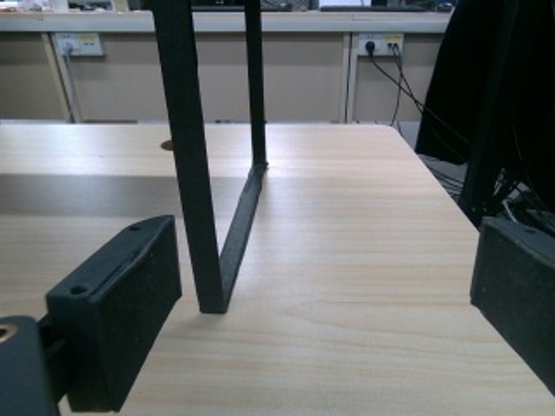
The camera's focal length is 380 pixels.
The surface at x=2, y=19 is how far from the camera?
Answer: 99.5 cm
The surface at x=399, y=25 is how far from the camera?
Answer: 99.5 cm
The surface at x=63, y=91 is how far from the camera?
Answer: 110.4 cm
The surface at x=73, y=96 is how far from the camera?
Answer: 111.5 cm
